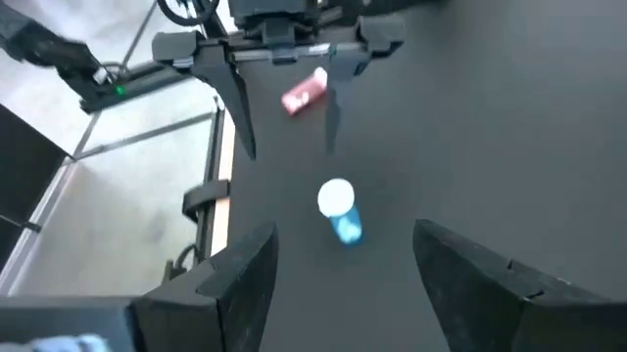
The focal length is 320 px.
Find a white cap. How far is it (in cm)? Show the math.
Location: (336, 195)
Opposite edges: (317, 197), (354, 197)
Span in the image = 354 - 317 = 37 px
Real span: about 2.7 cm
Depth = focal length * real span / span in the image = 320 * 2.7 / 37 = 23.4 cm
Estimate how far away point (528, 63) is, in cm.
34.3
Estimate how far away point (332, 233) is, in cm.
28.9
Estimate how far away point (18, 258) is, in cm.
166.8
